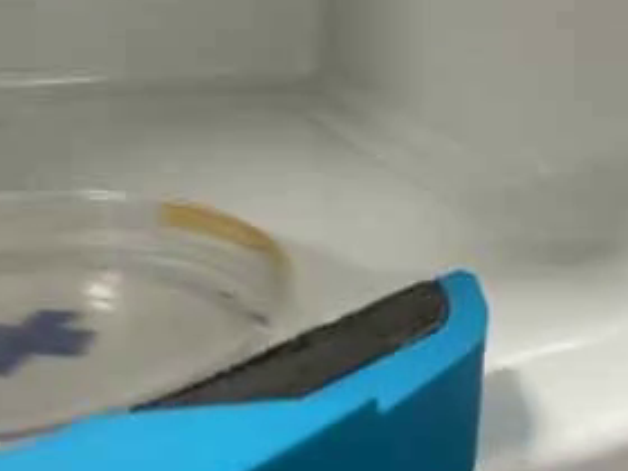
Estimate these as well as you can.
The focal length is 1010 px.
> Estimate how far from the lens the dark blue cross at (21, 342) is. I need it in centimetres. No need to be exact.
~20 cm
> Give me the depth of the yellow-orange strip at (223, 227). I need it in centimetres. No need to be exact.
~24 cm
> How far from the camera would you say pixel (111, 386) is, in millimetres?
~187 mm
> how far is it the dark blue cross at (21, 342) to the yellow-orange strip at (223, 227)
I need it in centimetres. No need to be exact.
~6 cm
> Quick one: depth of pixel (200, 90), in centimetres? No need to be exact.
~38 cm
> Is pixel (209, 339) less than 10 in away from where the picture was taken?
yes
